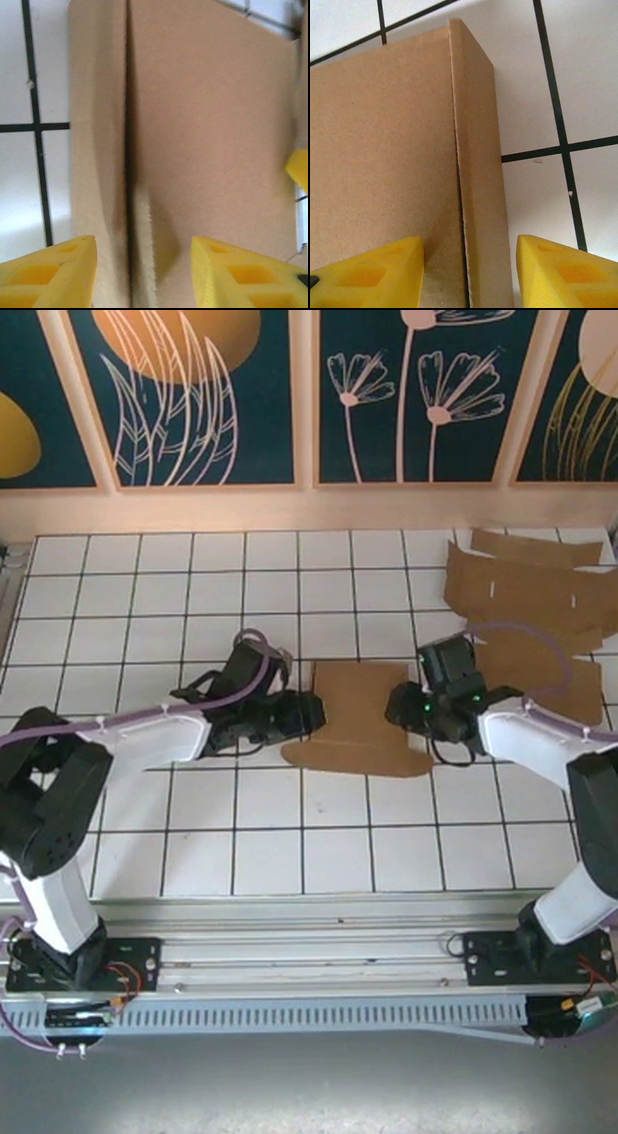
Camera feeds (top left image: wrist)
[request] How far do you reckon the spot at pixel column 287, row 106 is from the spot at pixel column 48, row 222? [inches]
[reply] approx. 6.7 in
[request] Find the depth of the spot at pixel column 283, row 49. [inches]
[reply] approx. 7.0 in
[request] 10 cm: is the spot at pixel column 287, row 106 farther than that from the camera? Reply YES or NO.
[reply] YES
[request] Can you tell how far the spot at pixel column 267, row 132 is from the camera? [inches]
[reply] approx. 6.3 in
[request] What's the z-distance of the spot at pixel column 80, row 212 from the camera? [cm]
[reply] approx. 12.8 cm
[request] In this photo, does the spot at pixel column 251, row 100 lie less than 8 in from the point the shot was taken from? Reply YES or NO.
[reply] YES
